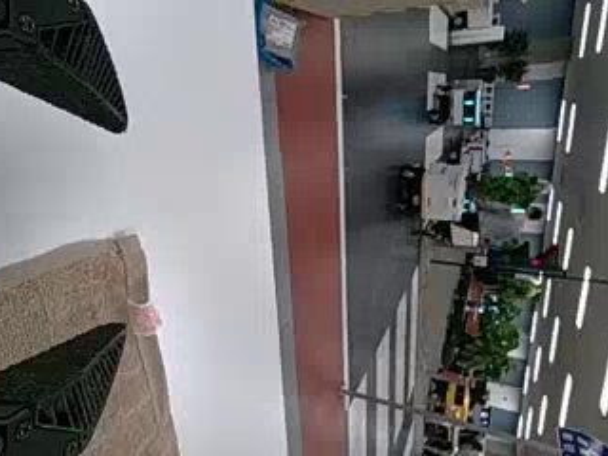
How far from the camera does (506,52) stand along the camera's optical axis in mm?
11524

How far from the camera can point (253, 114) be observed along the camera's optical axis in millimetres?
385

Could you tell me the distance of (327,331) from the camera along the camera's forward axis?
10.168 feet

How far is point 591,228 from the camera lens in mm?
7545

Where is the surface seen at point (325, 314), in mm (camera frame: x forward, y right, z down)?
(3019, 155, 631)

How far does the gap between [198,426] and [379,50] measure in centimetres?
379.9

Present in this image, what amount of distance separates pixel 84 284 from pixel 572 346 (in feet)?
30.567

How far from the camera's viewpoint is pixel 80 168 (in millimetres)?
230

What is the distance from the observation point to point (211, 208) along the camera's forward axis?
344mm

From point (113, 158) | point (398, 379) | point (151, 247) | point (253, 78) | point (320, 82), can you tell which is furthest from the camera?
point (398, 379)

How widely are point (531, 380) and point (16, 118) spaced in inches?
500.57

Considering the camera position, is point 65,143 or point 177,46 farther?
point 177,46

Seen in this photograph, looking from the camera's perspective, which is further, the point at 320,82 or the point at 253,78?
the point at 320,82

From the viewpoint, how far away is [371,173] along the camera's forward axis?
12.258 ft

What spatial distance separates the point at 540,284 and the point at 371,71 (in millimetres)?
9738

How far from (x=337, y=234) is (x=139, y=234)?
281.9cm

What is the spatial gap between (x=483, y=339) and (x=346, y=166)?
8.651 metres

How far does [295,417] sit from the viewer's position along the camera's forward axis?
106.37 inches

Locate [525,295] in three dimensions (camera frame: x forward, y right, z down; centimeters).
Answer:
(1094.8, 577.0, 176.5)

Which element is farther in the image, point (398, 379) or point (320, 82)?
point (398, 379)

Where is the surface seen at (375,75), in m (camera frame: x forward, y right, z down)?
(3.589, 0.614, -1.330)

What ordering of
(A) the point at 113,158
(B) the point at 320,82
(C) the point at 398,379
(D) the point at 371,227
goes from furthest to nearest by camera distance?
(C) the point at 398,379 → (D) the point at 371,227 → (B) the point at 320,82 → (A) the point at 113,158

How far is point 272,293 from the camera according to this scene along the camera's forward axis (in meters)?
0.454
